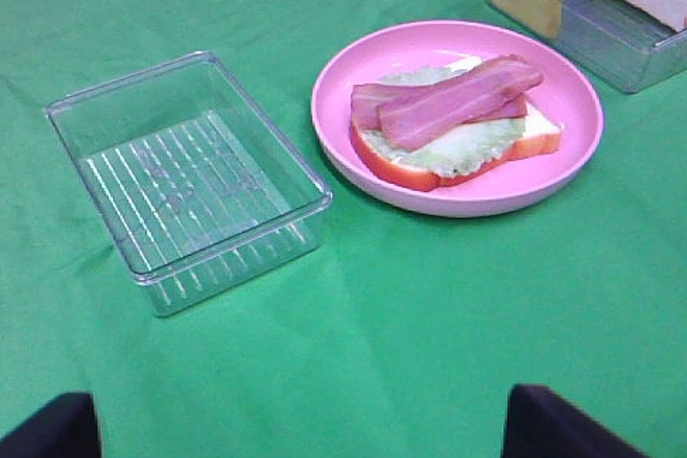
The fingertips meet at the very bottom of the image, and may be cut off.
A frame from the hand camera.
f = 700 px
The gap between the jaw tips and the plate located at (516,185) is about 41.2 cm.
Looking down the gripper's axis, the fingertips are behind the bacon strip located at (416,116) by 40.4 cm.
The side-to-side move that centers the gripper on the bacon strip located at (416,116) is 9.1 cm to the right.
